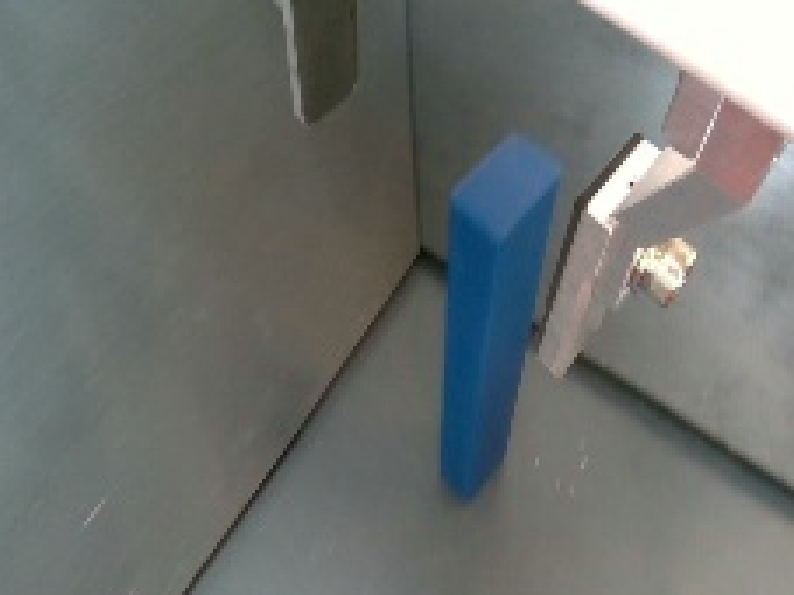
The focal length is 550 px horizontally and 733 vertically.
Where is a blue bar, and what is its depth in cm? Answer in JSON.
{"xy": [501, 215], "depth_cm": 16.5}
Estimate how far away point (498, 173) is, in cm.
17.3
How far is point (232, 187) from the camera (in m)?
0.28
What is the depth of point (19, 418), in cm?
22.3
